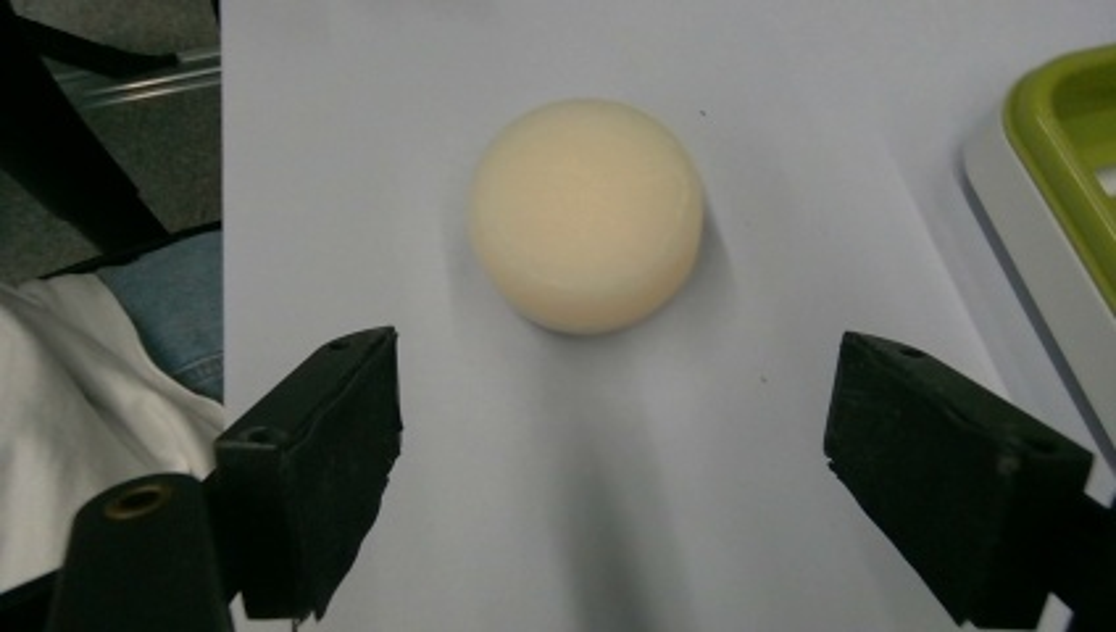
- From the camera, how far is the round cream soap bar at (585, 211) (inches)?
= 5.8
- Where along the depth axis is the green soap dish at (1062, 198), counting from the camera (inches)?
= 5.8
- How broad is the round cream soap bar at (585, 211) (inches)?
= 2.5
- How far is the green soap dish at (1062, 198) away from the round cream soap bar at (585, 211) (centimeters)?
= 12.4
